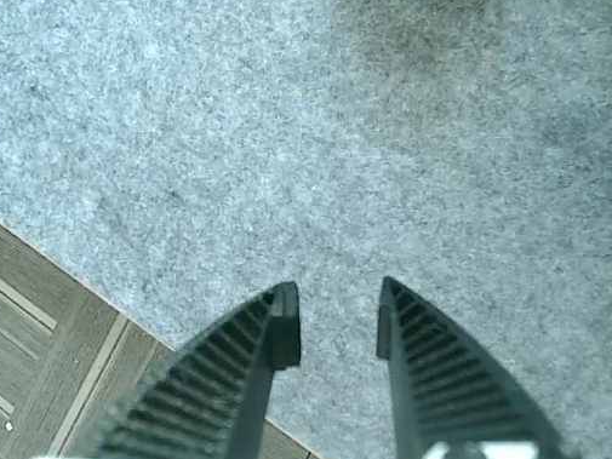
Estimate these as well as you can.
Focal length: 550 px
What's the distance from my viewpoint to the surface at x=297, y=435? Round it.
About 30 centimeters
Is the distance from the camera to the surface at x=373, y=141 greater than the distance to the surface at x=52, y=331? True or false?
False
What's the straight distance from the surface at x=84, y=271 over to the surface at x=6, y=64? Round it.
About 13 centimeters
